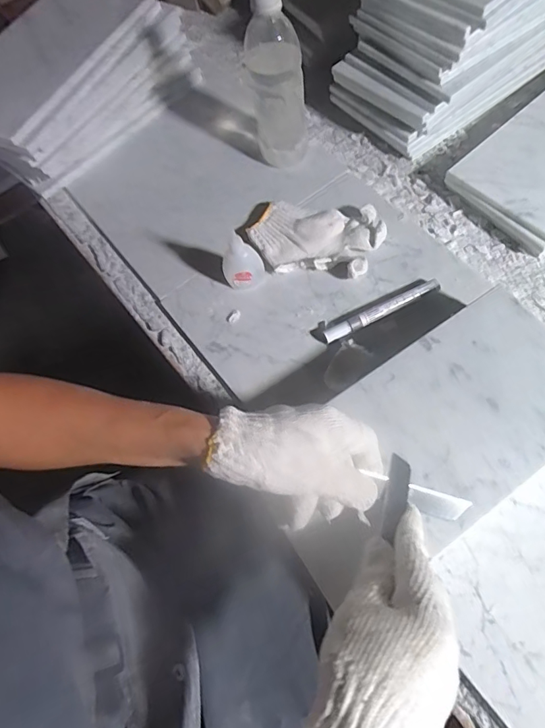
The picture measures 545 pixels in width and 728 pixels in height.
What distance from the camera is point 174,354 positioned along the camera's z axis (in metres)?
0.534

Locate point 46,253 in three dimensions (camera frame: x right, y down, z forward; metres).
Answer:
(-0.729, -0.363, 1.533)

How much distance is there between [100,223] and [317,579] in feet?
1.679

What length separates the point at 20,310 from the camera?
1.670 m

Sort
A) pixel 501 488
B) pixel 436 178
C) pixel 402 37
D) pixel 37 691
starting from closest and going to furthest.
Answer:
pixel 37 691
pixel 501 488
pixel 402 37
pixel 436 178

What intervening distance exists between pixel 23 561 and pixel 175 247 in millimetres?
405

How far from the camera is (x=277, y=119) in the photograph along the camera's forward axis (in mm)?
551

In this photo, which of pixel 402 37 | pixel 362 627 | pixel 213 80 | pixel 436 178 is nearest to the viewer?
pixel 362 627

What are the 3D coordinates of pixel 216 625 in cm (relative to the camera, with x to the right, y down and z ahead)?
(-5.0, 24.3, 44.1)

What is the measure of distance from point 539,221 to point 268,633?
0.532 metres

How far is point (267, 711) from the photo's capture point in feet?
1.412

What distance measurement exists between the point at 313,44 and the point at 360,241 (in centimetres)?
38.2

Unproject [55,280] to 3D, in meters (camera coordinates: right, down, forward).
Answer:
(-0.734, -0.289, 1.611)

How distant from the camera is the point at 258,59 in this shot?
514 mm

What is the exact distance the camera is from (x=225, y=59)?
29.15 inches

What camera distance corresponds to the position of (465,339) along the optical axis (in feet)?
1.356

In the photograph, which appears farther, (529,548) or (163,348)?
(163,348)

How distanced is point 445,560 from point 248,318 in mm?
315

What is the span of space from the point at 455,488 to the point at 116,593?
28.7 centimetres

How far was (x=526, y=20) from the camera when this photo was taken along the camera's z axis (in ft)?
1.688

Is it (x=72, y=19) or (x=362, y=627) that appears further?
(x=72, y=19)

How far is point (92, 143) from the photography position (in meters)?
0.635

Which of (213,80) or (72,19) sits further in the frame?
(213,80)
